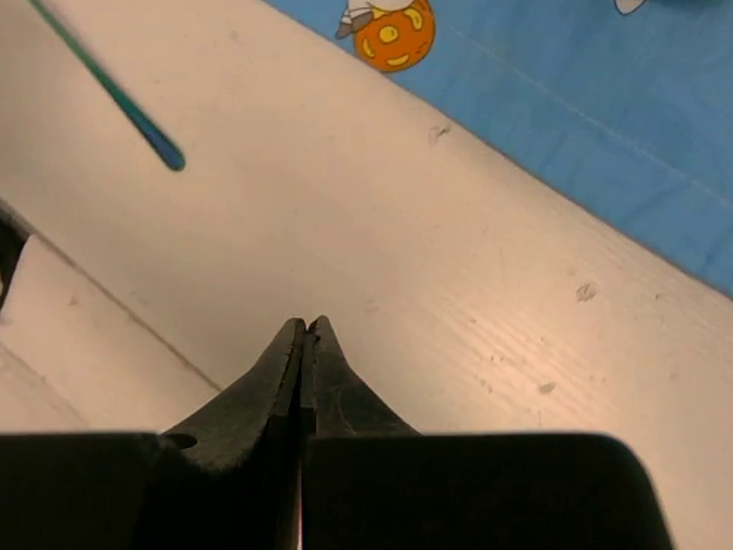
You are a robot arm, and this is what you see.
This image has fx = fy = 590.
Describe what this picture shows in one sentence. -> A black gripper points over a scuffed, pale surface with a blue cartoon-print cloth at the upper right and a thin blue-green stick or handle at the upper left.
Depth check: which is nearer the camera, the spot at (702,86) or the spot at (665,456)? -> the spot at (702,86)
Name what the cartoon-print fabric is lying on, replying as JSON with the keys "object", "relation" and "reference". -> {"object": "blue cartoon-print cloth", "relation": "on", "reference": "pale tabletop"}
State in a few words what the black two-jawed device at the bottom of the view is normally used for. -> Grasping and picking up objects
